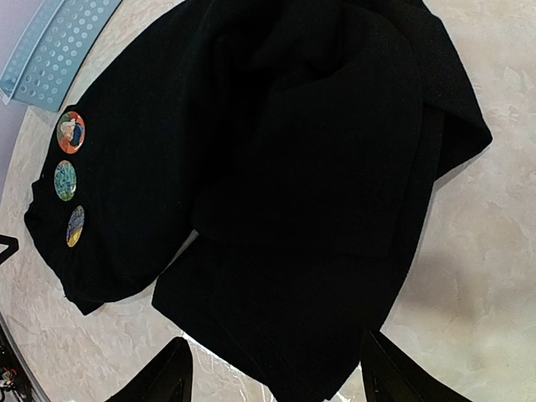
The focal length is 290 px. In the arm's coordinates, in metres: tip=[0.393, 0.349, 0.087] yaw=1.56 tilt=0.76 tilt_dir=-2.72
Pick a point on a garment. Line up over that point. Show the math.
Garment: pixel (289, 267)
Where the gripper would land: (298, 330)
Error right in the picture ≈ -0.003 m
Error up in the picture ≈ 0.030 m
Picture right, in the arm's axes = (cos(yaw), sin(yaw)) = (cos(1.56), sin(1.56)) = (0.011, 1.000)
Picture up, in the arm's axes = (-sin(yaw), cos(yaw)) = (-1.000, 0.011)
Move = error right × picture right + error up × picture up = -0.003 × (0.011, 1.000) + 0.030 × (-1.000, 0.011) = (-0.030, -0.003) m
Target = tip + move = (0.393, 0.349) + (-0.030, -0.003) = (0.363, 0.346) m
Distance to move = √((-0.030)² + (-0.003)²) = 0.030 m
Lined up before the move (within 0.02 m)? 0.030 ≥ 0.02, so no
